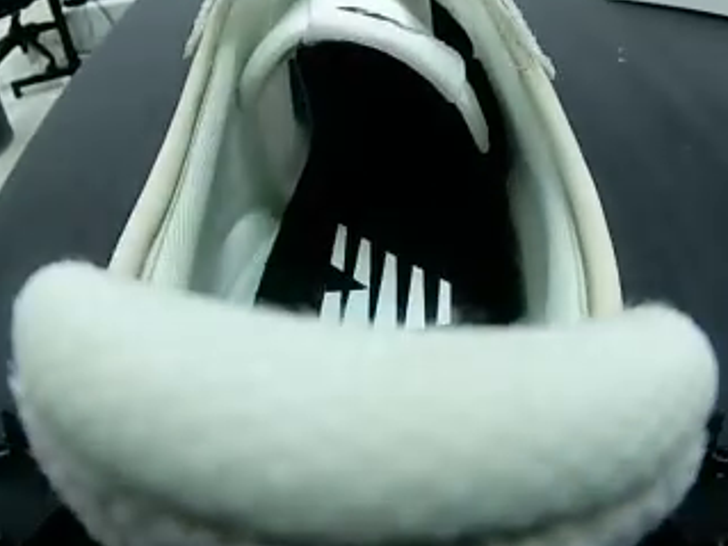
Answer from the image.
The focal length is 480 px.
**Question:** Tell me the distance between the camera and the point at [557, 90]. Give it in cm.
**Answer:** 22.9 centimetres

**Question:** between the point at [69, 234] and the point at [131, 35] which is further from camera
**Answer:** The point at [131, 35]

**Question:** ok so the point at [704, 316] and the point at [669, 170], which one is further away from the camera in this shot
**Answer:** The point at [669, 170]

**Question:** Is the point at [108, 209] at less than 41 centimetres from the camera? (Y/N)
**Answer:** Y

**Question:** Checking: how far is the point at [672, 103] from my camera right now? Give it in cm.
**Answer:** 22.7 centimetres

